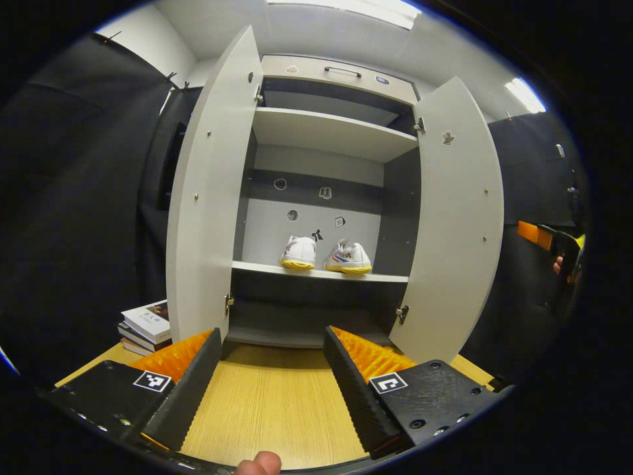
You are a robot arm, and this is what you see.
[request] How far is the shoe cabinet at pixel (322,132) from me, looking through this camera? Give it in cm.
[reply] 61.2 cm
[request] Is the spot at (392,135) in front of the spot at (386,251), as seen from the camera? Answer yes or no.
[reply] yes
[request] Compute the depth of the spot at (226,152) in camera coordinates. Give it in cm.
[reply] 33.9 cm
